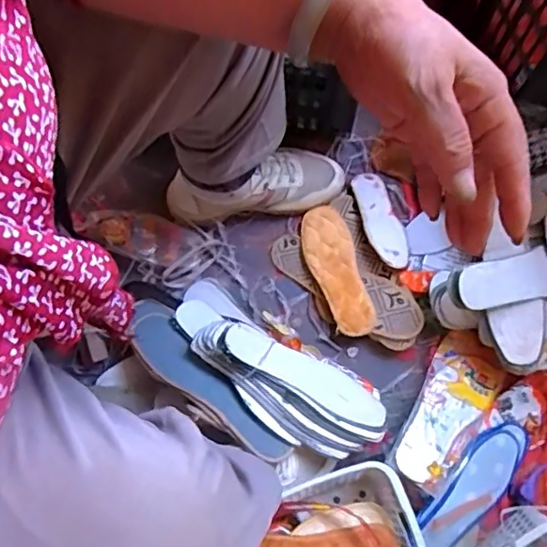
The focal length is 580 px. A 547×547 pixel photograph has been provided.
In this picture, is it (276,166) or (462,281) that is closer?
(462,281)

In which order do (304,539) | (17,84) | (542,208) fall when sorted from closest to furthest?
(17,84) → (304,539) → (542,208)

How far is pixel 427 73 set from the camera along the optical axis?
273 mm

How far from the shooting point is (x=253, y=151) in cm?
66.1

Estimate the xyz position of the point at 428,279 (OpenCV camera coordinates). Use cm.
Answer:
(21.0, 0.8, 78.5)

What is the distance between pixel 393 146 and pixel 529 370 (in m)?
0.36

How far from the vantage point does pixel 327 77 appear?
27.54 inches

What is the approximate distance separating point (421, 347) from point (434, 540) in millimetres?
240

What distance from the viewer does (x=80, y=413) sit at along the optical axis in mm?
365

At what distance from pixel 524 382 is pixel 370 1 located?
2.015ft

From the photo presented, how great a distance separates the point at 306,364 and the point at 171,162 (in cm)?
34.8

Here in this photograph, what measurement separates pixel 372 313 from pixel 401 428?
15.0 cm

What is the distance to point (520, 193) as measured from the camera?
29.9 cm

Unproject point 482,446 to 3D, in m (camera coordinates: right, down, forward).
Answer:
(0.264, 0.219, 0.730)

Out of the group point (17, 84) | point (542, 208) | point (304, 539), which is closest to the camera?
point (17, 84)

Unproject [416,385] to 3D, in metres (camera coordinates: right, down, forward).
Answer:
(0.192, 0.151, 0.777)

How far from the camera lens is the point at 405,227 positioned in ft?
2.68

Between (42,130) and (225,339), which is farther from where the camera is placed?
(225,339)

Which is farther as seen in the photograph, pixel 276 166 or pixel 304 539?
pixel 276 166

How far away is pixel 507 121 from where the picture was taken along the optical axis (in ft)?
0.95

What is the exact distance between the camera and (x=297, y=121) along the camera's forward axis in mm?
814

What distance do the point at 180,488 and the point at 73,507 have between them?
0.06m

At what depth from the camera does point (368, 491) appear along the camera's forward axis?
74.5 centimetres
